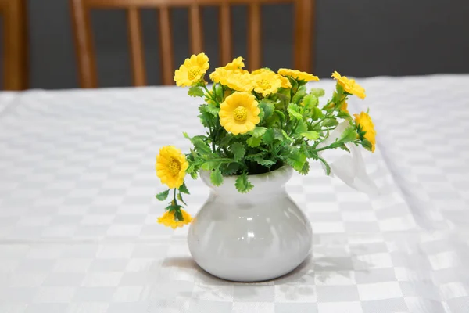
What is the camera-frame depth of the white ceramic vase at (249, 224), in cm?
55.8
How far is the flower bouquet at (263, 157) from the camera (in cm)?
52.9
